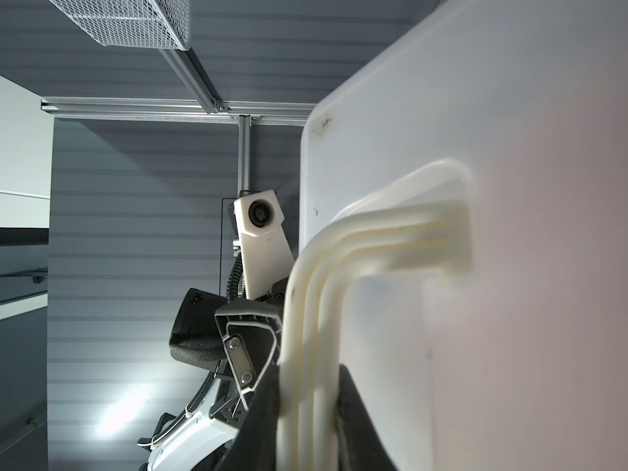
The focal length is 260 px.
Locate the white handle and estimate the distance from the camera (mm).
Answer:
(313,326), 81 mm

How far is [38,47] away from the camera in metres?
0.507

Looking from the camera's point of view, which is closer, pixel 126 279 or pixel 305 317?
pixel 305 317

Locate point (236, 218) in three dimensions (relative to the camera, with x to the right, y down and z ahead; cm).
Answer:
(-6.5, -1.3, 21.9)

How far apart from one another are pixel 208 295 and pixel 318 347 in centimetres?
21.6

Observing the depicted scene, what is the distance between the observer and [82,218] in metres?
0.747

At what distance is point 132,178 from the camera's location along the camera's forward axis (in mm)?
752

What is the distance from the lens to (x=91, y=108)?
71.9cm

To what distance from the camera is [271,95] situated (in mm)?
703

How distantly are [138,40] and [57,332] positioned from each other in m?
0.835

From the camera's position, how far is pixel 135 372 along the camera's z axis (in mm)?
760

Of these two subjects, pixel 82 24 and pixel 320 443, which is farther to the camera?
pixel 82 24

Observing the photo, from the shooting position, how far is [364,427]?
0.216 feet

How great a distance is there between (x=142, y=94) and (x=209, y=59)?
27.6 centimetres

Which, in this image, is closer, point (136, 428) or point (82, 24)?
point (82, 24)

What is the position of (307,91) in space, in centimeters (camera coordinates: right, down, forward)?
(-1.7, -35.2, 68.0)

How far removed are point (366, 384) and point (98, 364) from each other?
940 mm

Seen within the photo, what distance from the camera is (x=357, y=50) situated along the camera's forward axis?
527 millimetres
